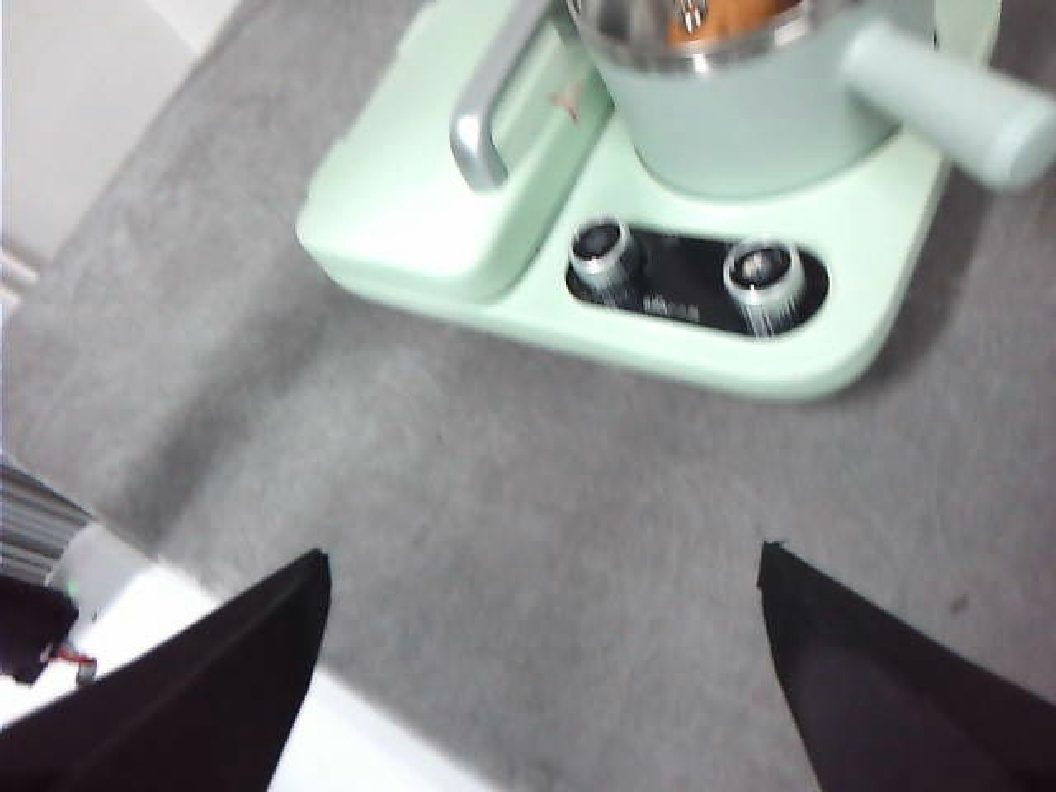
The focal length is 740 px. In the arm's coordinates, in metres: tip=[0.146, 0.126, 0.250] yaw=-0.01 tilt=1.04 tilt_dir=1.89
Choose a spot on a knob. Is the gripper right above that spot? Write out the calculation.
Knob: pixel (764, 276)
Going straight down, the gripper lands at: (817, 760)
Offset right in the image ~ 0.027 m, after correcting for the viewing angle (in raw pixels, the point is left of the landing spot)
Offset up in the image ~ 0.178 m
Image right, in the arm's axes = (cos(yaw), sin(yaw)) = (cos(-0.01), sin(-0.01)) = (1.000, -0.010)
Image up, in the arm's axes = (-sin(yaw), cos(yaw)) = (0.010, 1.000)
Move = offset right * image right + offset up * image up = 0.027 * (1.000, -0.010) + 0.178 * (0.010, 1.000) = (0.029, 0.178) m
Target = tip + move = (0.146, 0.126) + (0.029, 0.178) = (0.175, 0.304) m
Distance to move = sqrt(0.029**2 + 0.178**2) = 0.180 m
Lined up (within 0.02 m)? 0.180 >= 0.02, so no
